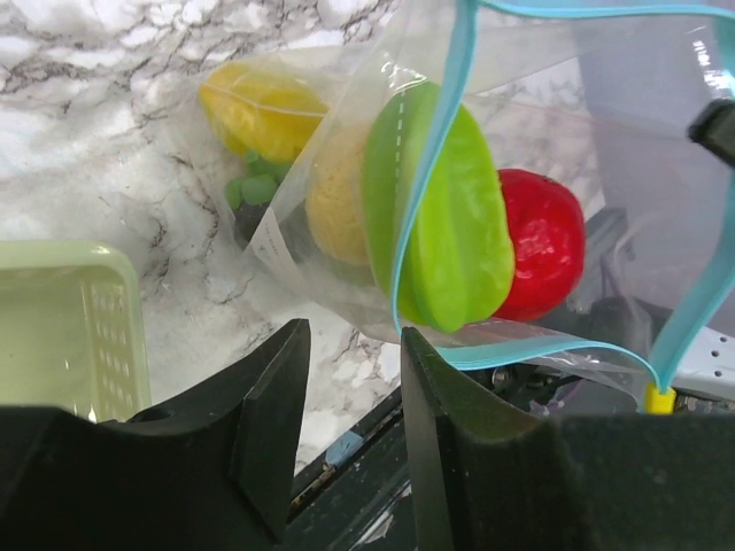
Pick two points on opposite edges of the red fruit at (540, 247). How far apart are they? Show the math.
Physical size ≈ 6.4 cm
Endpoints: (538, 316), (543, 175)
Size in the image = √((543 - 538)² + (316 - 175)²) = 141 px
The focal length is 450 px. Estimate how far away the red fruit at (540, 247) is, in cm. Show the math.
Distance from the camera = focal length × physical size / size in the image = 450 × 6.4 / 141 = 20.4 cm
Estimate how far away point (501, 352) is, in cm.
18.2
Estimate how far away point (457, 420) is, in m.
0.073
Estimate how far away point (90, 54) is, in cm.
25.2
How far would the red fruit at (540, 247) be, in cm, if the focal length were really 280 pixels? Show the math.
Distance from the camera = focal length × physical size / size in the image = 280 × 6.4 / 141 = 12.7 cm
